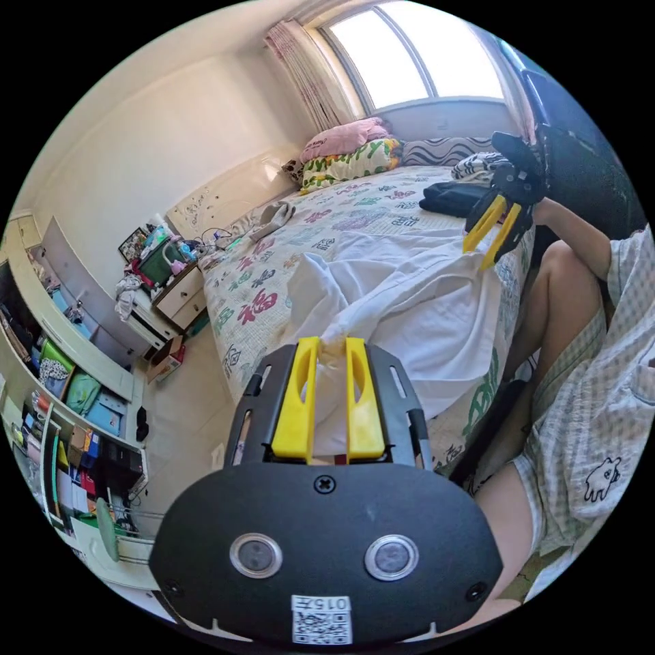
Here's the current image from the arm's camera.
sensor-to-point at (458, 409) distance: 22 cm
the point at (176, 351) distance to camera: 150 cm
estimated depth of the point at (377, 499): 4 cm
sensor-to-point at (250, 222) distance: 149 cm
